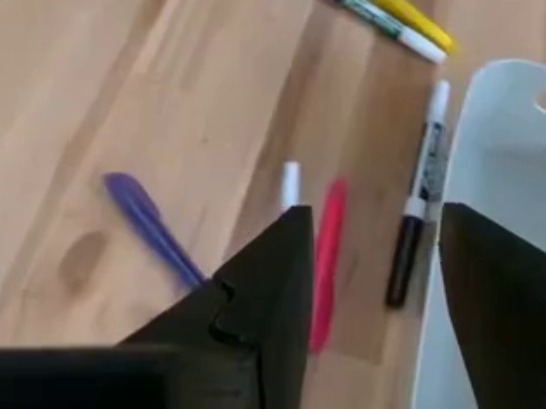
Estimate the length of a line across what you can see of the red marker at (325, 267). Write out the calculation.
Actual size ≈ 8.6 cm
Opposite edges: (316, 351), (335, 180)
Apparent size = √((335 - 316)² + (351 - 180)²) = 172 px
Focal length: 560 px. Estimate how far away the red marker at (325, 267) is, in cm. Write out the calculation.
Depth = focal length · actual size / apparent size = 560 · 8.6 / 172 = 28.0 cm
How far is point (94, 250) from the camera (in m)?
0.274
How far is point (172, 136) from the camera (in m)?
0.307
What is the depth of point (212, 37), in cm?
33.9
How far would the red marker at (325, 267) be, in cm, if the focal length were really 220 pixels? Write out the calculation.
Depth = focal length · actual size / apparent size = 220 · 8.6 / 172 = 11.0 cm
